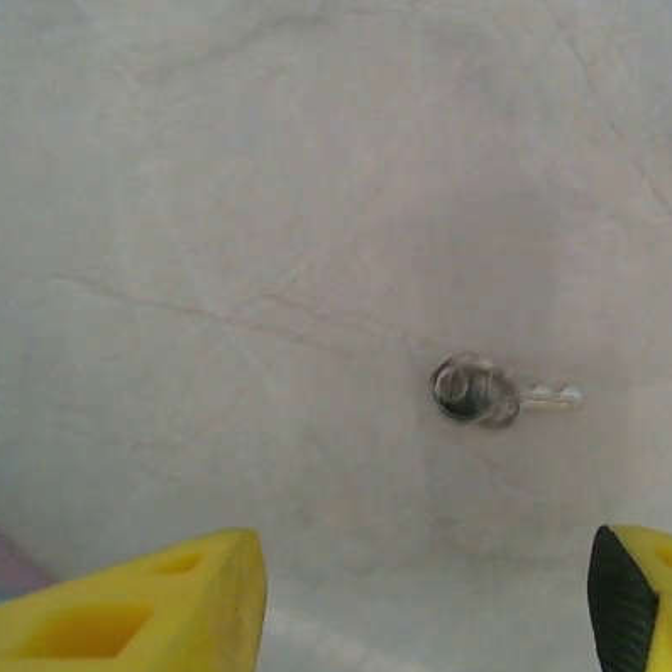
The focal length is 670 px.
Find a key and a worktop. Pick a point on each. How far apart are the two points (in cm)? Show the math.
Key: at (484, 393), depth ≈ 13.4 cm
Worktop: at (137, 158), depth ≈ 13.6 cm
Difference in the image plane ≈ 8.5 cm
Depth difference = 13.6 - 13.4 = 0.2 cm
Distance = √(difference in the image plane² + depth difference²) = √(8.5² + 0.2²) = 8.5 cm
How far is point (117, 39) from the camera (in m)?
0.134
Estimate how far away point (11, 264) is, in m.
0.140
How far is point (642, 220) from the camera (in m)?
0.128
